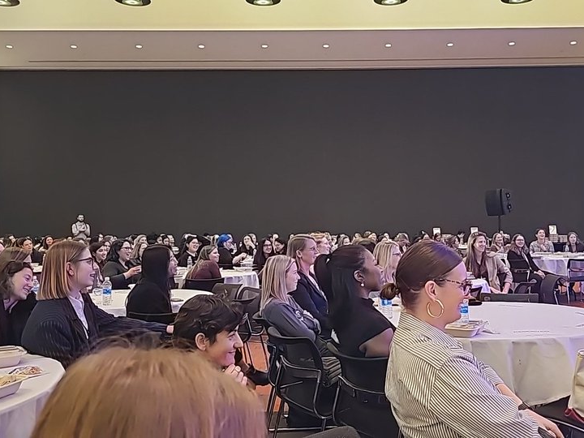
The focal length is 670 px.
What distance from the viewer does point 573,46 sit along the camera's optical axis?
1515 cm

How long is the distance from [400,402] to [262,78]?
16559mm

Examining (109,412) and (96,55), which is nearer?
(109,412)

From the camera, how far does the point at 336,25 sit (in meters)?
13.9

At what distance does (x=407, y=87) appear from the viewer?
58.9 feet

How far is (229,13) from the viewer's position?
1384cm

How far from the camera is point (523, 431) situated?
80.8 inches

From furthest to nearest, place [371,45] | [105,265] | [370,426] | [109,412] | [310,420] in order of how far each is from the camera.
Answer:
[371,45] > [105,265] > [310,420] > [370,426] > [109,412]

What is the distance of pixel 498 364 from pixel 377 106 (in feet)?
49.2

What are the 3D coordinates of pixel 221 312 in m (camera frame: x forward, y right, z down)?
(2.62, -0.27, 0.36)

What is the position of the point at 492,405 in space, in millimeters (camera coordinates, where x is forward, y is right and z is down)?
(2053, 631, 586)

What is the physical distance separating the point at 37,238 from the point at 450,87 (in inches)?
454

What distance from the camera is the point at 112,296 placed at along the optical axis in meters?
6.25

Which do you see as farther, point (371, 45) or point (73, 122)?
point (73, 122)

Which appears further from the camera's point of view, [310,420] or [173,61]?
[173,61]

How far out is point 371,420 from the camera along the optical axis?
3.21 meters

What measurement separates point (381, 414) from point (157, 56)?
14682 millimetres

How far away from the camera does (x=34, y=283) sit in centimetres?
443

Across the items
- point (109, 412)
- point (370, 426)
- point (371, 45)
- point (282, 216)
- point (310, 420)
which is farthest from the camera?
point (282, 216)

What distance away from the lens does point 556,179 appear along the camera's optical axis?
17365 millimetres

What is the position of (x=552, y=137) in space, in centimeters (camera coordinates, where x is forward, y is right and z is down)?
(1742, 701, -220)

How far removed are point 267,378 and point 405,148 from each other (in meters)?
14.4

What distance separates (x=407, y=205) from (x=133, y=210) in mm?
7355
